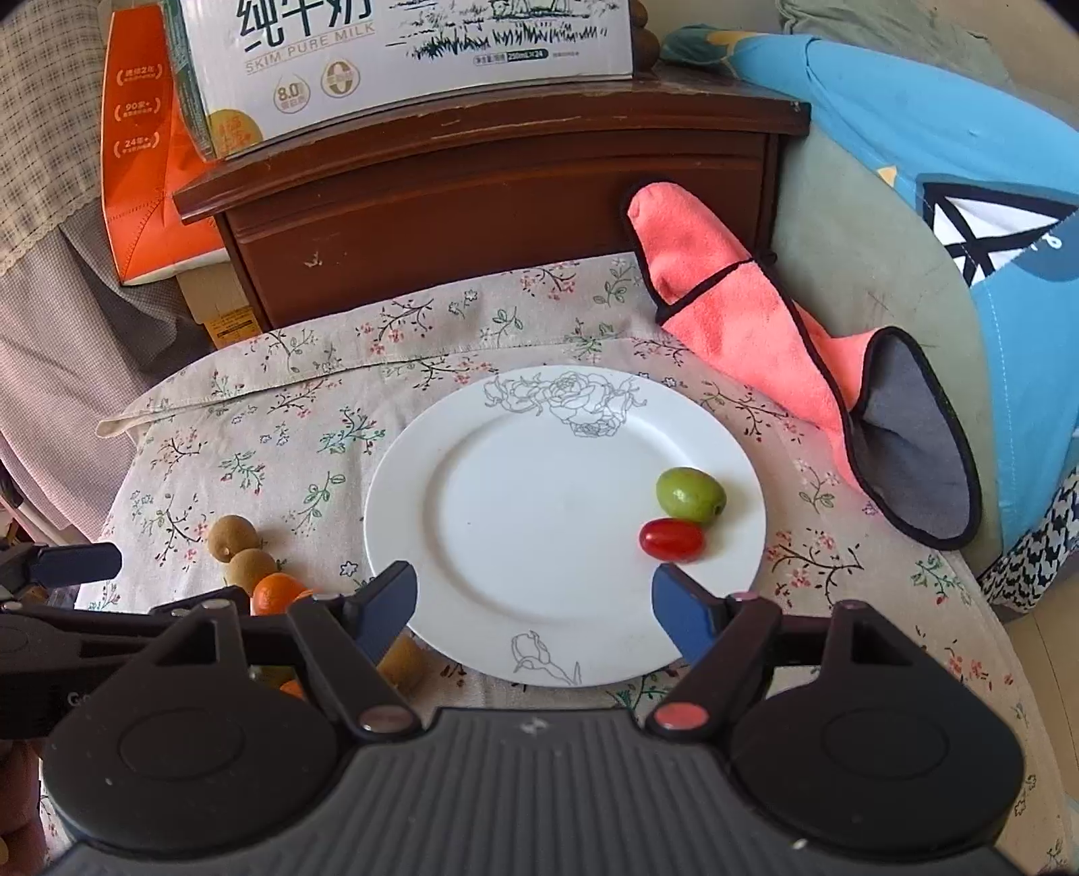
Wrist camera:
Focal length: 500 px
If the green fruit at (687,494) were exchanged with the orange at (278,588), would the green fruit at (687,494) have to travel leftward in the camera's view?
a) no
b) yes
b)

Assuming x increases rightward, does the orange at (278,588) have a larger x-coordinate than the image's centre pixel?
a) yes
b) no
b)

